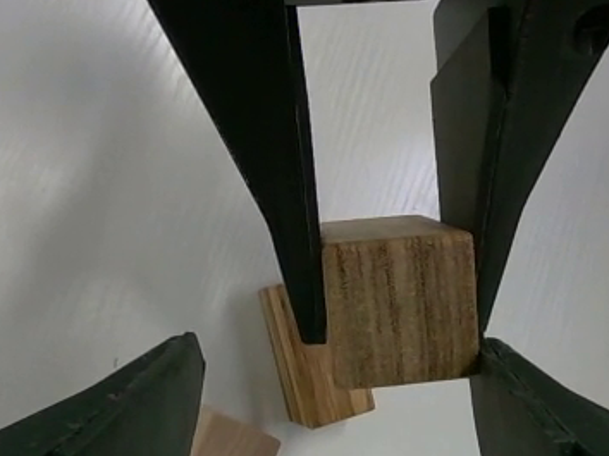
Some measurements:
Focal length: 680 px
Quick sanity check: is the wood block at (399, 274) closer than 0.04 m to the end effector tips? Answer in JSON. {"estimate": true}
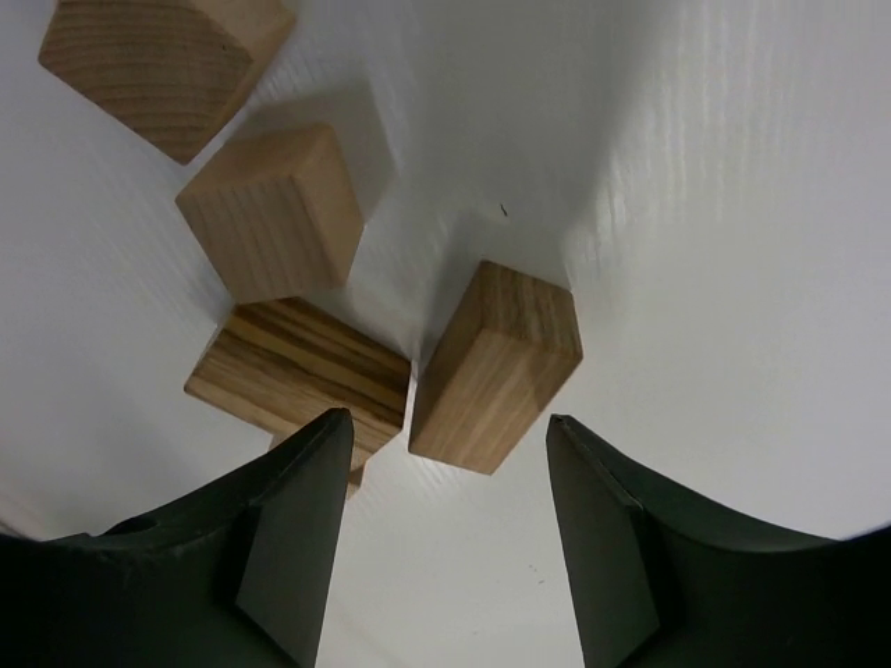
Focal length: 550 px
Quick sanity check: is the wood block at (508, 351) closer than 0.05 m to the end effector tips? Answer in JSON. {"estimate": true}
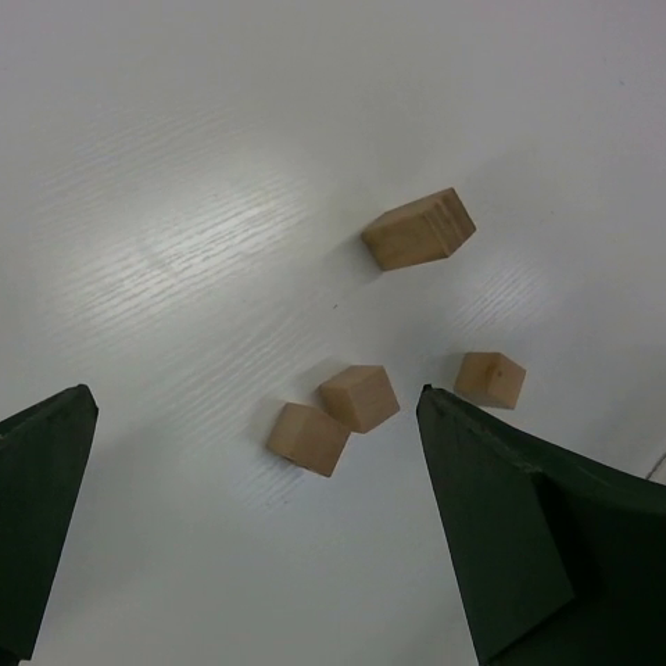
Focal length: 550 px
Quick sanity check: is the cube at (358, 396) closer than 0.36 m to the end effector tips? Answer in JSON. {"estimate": true}
